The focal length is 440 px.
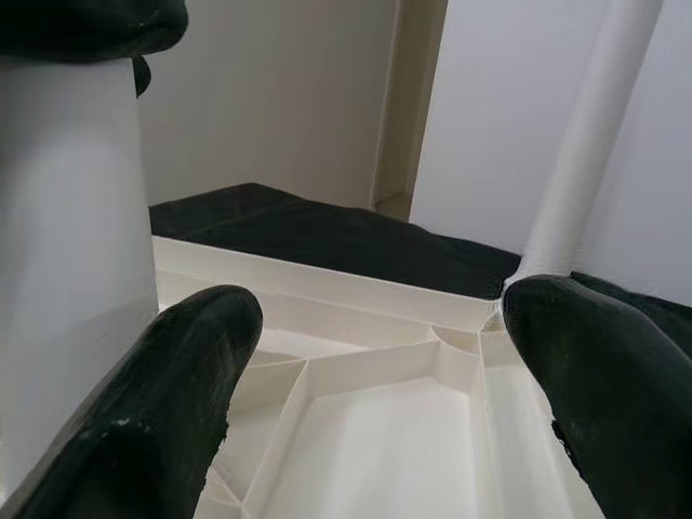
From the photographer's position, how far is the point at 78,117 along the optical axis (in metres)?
0.09

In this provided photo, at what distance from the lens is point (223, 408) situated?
0.08 meters

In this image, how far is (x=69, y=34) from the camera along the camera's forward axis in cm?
7.6

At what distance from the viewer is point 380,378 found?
27.7 centimetres

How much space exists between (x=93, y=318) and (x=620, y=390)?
0.10 meters

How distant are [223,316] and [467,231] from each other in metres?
0.48

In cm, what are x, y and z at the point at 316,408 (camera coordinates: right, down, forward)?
(-1.8, 9.1, 25.7)

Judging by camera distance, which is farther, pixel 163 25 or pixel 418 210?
pixel 418 210

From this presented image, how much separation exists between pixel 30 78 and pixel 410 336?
264 mm

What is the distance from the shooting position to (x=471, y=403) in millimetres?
265

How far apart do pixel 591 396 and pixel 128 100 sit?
0.11 metres

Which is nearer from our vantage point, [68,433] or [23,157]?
[68,433]

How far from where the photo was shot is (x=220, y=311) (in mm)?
83

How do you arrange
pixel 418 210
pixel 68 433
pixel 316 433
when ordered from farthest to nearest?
pixel 418 210, pixel 316 433, pixel 68 433

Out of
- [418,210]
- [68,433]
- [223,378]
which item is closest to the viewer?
[68,433]

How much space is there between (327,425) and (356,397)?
0.03m

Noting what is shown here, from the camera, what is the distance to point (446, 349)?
281 millimetres

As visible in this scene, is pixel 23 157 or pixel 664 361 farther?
pixel 23 157

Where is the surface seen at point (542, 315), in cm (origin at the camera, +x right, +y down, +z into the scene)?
(3.9, 1.2, 8.6)

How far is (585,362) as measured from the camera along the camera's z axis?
0.07 meters

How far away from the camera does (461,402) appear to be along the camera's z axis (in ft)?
0.89

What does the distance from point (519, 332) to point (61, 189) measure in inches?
4.07

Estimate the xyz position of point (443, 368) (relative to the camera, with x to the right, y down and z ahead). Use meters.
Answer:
(0.063, 0.074, 0.284)
